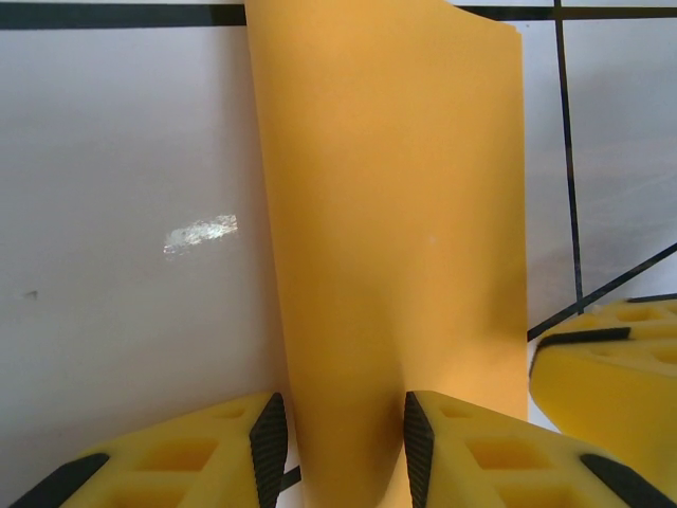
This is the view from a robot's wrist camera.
Question: Determine the lateral and vertical displacement of the end effector required to align it with the orange paper sheet seen at (388,100) in the end effector's frame.
Answer: 1.0 centimetres to the right and 6.2 centimetres up.

Question: Suppose you drive the end effector forward by 1 centimetre. Would you still come up short of the orange paper sheet seen at (388,100)? (Y/N)
Answer: Y.

